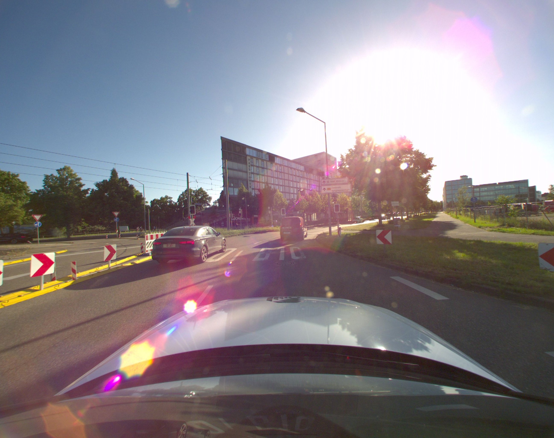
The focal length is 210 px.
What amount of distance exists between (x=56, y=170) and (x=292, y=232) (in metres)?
48.7

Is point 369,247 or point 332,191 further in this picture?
point 332,191

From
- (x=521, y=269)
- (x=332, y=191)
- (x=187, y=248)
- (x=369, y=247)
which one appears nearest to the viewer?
(x=521, y=269)

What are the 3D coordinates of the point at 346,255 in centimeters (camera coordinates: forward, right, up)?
(846, 269, -152)

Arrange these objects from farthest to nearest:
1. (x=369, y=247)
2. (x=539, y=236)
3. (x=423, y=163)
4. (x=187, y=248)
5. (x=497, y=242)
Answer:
(x=423, y=163) > (x=539, y=236) > (x=497, y=242) > (x=369, y=247) > (x=187, y=248)

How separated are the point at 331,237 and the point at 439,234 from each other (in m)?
7.59

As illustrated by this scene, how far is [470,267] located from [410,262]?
1.32 meters

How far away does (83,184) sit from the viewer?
40.7m

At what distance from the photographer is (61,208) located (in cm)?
3640

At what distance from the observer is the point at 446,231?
16875mm

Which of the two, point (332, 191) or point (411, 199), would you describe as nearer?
point (332, 191)

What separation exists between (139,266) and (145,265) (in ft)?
0.75

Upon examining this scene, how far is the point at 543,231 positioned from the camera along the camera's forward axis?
1191 centimetres

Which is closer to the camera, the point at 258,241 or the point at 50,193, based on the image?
the point at 258,241

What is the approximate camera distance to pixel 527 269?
201 inches

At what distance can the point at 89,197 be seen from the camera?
36961 mm

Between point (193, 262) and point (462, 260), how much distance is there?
28.2 ft

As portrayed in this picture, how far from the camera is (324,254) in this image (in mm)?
8950

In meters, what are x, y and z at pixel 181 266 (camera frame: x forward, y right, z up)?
(7.29, -3.49, -1.70)

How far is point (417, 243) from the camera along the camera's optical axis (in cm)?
1037

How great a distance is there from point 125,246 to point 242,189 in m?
42.4

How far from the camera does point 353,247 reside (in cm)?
896

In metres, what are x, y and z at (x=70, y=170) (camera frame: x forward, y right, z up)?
(39.56, -40.16, 8.83)
